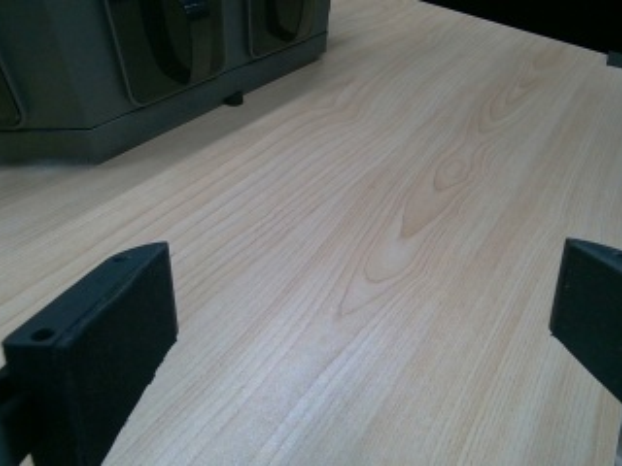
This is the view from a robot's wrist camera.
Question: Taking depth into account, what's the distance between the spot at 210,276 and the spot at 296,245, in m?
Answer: ~0.052 m

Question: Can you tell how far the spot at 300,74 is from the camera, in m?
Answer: Depth: 0.425 m.

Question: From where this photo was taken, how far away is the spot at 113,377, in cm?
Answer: It's 7.2 cm away.

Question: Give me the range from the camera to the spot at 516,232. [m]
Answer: The camera is 0.275 m from the spot at 516,232.

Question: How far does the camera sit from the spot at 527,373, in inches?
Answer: The depth is 7.8 in.

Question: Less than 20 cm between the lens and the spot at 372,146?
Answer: no

